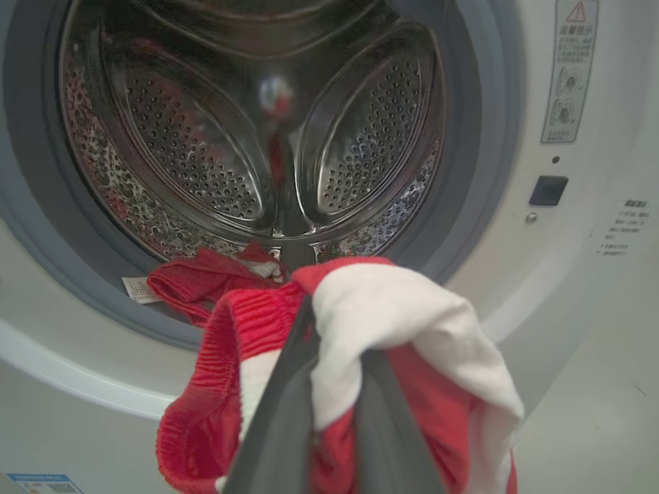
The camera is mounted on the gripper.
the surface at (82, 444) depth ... 27.1 centimetres
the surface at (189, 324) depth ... 24.9 centimetres
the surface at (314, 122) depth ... 51.9 centimetres
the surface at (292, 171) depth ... 55.8 centimetres
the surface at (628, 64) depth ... 16.9 centimetres
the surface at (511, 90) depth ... 17.0 centimetres
